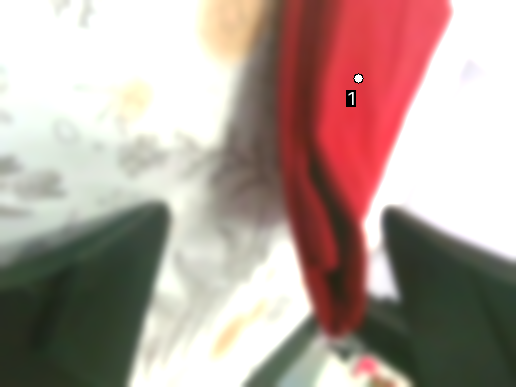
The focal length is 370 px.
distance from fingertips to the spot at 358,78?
Approx. 87mm
